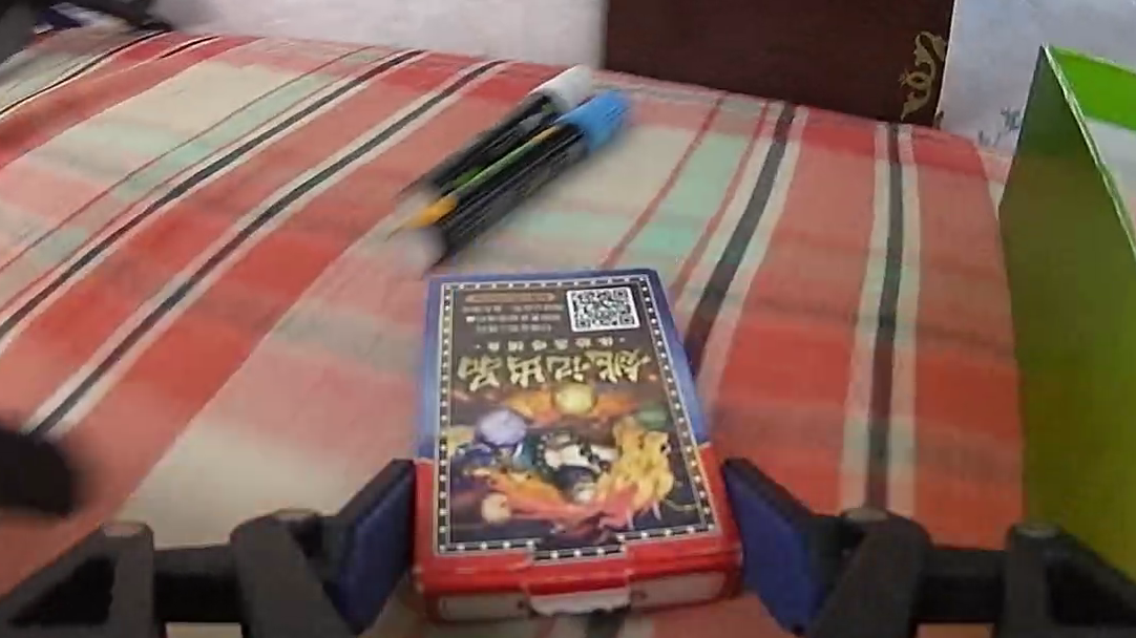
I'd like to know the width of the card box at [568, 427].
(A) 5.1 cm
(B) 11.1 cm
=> (A)
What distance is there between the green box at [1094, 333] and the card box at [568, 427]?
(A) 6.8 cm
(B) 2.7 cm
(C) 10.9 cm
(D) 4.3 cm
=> (C)
